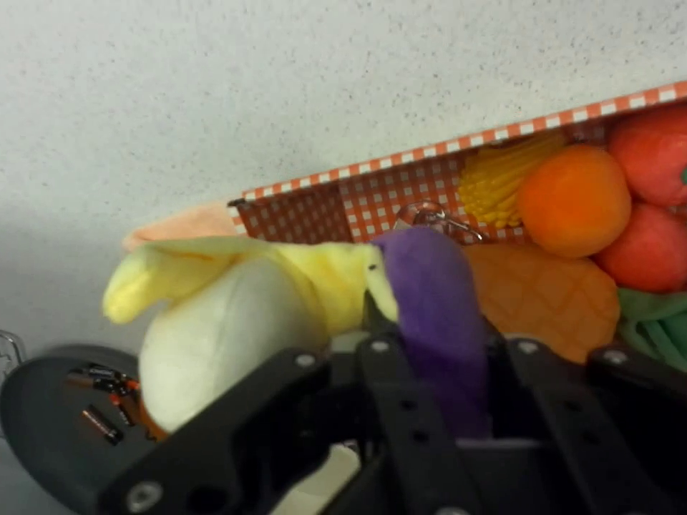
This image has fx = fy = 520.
The purple toy seen at column 433, row 307 and the spot at column 181, row 96: distance, in mm? Number only. Answer: 290
